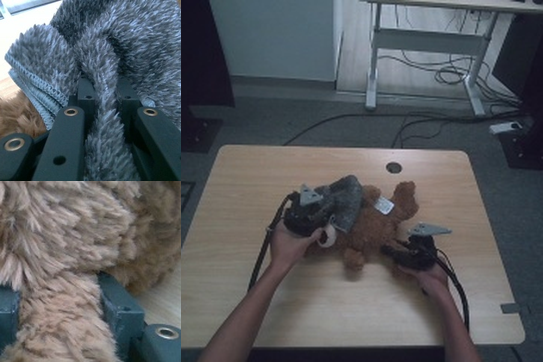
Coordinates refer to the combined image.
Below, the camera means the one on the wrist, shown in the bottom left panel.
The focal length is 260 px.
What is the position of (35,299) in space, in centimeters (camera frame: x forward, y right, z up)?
(7.9, -1.7, -0.9)

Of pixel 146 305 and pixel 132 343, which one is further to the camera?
pixel 146 305

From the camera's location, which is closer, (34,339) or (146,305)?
(34,339)

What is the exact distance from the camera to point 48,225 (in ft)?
0.25

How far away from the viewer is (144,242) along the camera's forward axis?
94mm

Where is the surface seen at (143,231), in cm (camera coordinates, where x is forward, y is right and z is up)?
(9.1, 1.7, 1.3)

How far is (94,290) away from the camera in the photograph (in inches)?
3.31

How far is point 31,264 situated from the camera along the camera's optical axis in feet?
0.26

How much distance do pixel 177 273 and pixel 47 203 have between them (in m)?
0.09

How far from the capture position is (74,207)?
77 millimetres

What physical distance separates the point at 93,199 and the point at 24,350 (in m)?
0.05

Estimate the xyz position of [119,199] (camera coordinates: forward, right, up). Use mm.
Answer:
(83, 8, 22)

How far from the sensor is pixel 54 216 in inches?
2.99

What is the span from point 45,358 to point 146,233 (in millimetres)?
54

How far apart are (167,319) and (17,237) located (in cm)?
8.6

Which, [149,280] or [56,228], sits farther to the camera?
[149,280]

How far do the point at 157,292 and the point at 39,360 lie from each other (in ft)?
0.24

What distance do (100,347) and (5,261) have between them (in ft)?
0.12

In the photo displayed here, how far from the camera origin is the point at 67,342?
0.07 meters

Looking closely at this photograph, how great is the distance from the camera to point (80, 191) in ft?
0.25

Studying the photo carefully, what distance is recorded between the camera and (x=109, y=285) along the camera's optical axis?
0.292 ft
